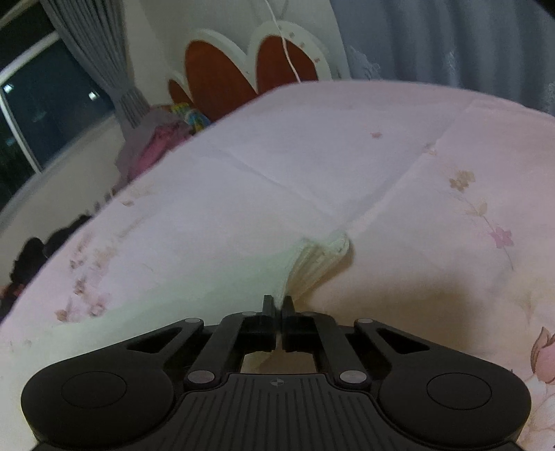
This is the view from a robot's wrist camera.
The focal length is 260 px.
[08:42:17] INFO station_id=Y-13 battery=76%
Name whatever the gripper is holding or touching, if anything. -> a pale green cloth
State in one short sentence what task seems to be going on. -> The gripper seems to be pulling or arranging a cloth on a bed.
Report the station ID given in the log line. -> Y-13
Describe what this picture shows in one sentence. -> A black two-fingered gripper pinches a pale green cloth over a bed with a floral sheet, with a curtain and a window in the background.
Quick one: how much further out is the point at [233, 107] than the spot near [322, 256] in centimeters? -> 93.6 centimetres, approximately.
